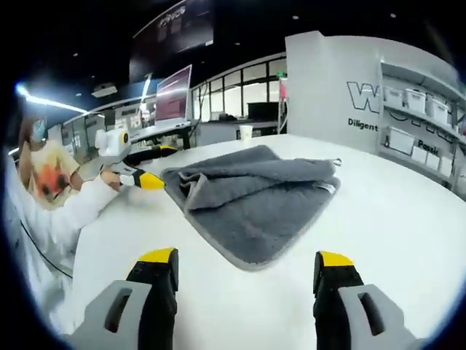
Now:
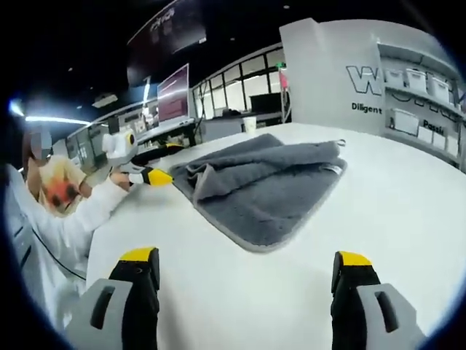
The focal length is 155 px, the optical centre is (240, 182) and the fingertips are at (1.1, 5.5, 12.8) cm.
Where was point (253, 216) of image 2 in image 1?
[244, 232]
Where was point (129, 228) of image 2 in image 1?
[117, 231]
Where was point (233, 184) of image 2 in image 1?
[226, 196]
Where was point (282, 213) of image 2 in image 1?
[274, 230]
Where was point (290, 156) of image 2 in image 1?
[285, 172]
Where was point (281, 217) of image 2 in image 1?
[273, 235]
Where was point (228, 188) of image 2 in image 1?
[221, 200]
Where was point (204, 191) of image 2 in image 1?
[197, 201]
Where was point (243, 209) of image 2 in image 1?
[235, 224]
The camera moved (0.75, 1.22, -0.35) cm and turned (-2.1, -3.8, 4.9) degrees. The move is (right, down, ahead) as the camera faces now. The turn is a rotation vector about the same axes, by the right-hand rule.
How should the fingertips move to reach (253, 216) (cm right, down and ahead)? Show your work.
In image 1: (244, 232)
Lens distortion: small
With the camera's turn undone = (244, 232) rotated by (2.1, 3.8, -4.9) degrees = (258, 225)
Shift in y = 225 − 216 = 9 px, too small to triangulate
Depth ≈ 20.6 cm
Right of the camera ≈ 1.6 cm
Down from the camera ≈ 4.7 cm
From the fingertips = (right, down, depth) − fingertips = (1.6, 4.7, 20.6) − (1.1, 5.5, 12.8) = (0.5, -0.8, 7.8) cm
Between the fingers? no
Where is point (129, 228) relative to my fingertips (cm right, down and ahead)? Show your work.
In image 1: (117, 231)
Lens distortion: too large to triangulate
Depth ≈ 21.3 cm
Right of the camera ≈ -19.9 cm
Down from the camera ≈ 8.3 cm
From the fingertips = (right, down, depth) − fingertips = (-19.9, 8.3, 21.3) − (1.1, 5.5, 12.8) = (-21.0, 2.8, 8.5) cm
Between the fingers? no
